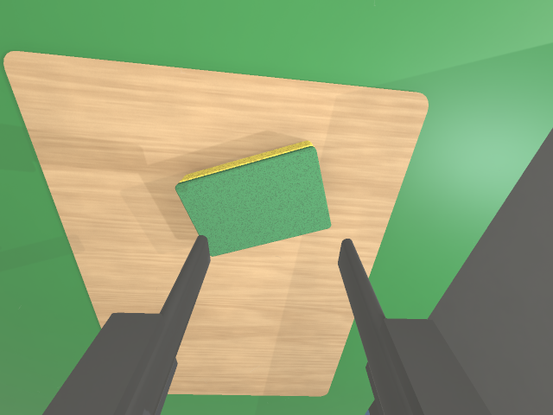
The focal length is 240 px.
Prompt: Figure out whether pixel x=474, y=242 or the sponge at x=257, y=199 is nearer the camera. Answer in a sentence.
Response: Between the sponge at x=257, y=199 and pixel x=474, y=242, the one closer to the camera is the sponge at x=257, y=199.

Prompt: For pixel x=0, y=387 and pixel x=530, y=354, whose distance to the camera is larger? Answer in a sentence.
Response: In terms of distance to the camera, between pixel x=0, y=387 and pixel x=530, y=354 the larger belongs to pixel x=530, y=354.

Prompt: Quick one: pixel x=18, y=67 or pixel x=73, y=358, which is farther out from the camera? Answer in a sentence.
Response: Checking pixel x=73, y=358 against pixel x=18, y=67, the farther from the camera turns out to be pixel x=73, y=358.

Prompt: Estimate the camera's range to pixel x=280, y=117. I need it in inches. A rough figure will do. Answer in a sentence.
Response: Pixel x=280, y=117 is at a depth of 7 inches.

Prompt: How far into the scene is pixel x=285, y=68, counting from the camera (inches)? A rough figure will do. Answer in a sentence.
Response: The camera depth at pixel x=285, y=68 is 7 inches.

